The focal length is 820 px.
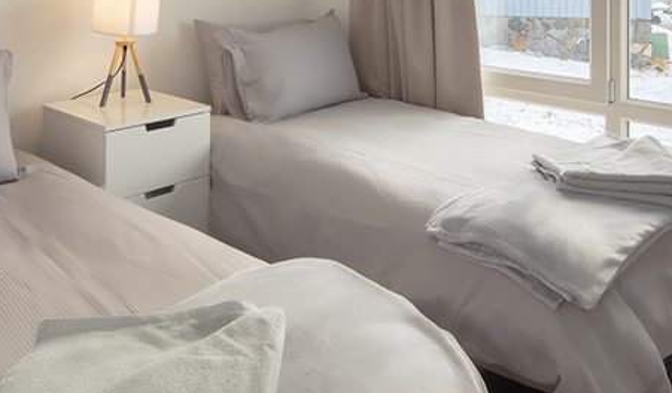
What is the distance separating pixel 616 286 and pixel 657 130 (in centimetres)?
119

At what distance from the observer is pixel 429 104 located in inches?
128

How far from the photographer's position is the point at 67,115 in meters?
2.66

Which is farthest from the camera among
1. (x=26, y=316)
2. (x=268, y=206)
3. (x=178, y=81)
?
(x=178, y=81)

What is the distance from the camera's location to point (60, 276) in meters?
1.67

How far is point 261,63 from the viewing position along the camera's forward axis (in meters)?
3.02

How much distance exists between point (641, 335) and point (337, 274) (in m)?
0.70

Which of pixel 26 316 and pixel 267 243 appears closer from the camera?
pixel 26 316

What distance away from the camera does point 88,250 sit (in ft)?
5.92

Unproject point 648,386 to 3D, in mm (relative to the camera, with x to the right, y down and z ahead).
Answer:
(664, 405, 1767)

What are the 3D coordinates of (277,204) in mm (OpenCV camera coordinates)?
(-182, 26, 2554)

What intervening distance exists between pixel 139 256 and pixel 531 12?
1922 mm

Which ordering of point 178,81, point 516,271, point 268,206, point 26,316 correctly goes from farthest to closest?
point 178,81 > point 268,206 > point 516,271 > point 26,316

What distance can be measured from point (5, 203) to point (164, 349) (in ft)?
3.67

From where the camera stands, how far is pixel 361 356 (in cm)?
124

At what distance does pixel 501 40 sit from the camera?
10.5 feet

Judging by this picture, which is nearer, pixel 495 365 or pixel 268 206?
pixel 495 365

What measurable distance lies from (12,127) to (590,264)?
1982mm

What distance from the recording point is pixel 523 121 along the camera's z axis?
3.22 meters

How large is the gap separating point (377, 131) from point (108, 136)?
885mm

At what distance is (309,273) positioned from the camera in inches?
60.4

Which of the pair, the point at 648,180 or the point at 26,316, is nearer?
the point at 26,316

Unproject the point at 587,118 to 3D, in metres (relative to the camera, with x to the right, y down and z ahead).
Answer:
(0.90, -0.28, 3.02)
